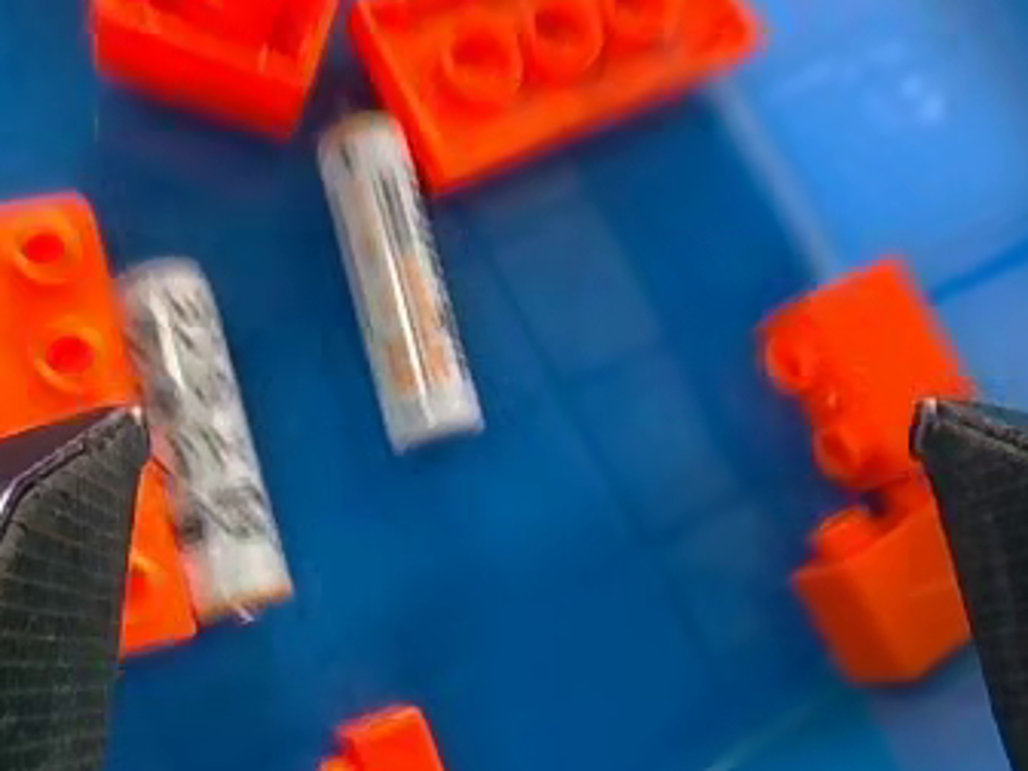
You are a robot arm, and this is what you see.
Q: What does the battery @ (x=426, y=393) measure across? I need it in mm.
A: approx. 12mm
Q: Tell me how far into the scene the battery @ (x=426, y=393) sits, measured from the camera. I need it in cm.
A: approx. 16.3cm
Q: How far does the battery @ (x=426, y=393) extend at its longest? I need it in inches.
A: approx. 1.9in
